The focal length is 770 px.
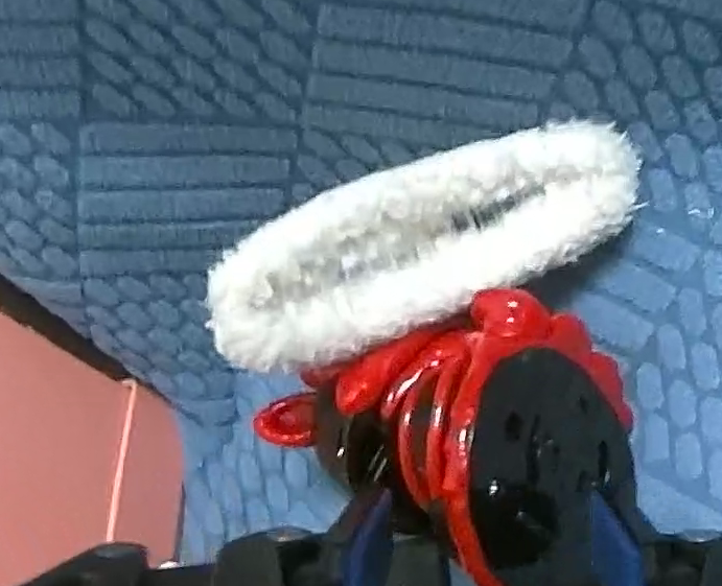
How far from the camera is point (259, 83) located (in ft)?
0.613

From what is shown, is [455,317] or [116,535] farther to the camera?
[116,535]

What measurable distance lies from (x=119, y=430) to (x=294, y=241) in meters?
0.146

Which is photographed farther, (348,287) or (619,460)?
(348,287)

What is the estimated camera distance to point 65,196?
0.222 metres

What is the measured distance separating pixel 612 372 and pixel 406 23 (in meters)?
0.096

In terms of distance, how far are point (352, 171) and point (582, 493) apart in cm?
10.4

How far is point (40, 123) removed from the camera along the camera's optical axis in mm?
202

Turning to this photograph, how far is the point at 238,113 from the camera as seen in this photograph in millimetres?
195

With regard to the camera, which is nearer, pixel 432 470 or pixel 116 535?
pixel 432 470

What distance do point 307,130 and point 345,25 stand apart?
1.33 inches

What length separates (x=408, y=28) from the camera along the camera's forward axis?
16.9 cm

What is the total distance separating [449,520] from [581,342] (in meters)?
0.053

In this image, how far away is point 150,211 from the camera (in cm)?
22.5

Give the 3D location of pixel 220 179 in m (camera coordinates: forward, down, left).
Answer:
(0.213, -0.032, 0.039)

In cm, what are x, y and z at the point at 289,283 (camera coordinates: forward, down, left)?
(17.9, -0.2, 1.6)

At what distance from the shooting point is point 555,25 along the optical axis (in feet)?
0.533

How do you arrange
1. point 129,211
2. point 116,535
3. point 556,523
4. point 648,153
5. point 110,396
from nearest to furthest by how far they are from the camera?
point 556,523
point 648,153
point 129,211
point 116,535
point 110,396

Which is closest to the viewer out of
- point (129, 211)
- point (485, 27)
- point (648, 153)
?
point (485, 27)

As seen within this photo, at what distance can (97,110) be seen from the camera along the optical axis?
0.198 m

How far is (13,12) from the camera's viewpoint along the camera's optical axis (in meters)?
0.174

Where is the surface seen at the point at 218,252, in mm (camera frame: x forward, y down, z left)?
(237, -13, 44)

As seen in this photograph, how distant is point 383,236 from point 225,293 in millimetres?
41
